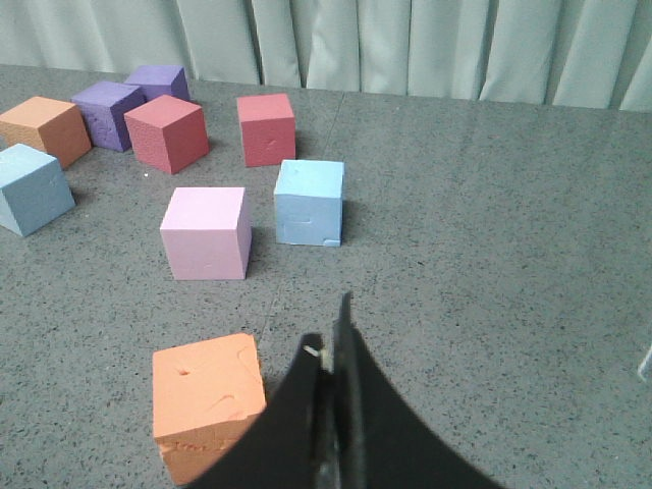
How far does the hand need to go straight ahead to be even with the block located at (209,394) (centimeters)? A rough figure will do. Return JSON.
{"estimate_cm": 14}

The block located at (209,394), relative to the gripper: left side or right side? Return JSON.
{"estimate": "left"}

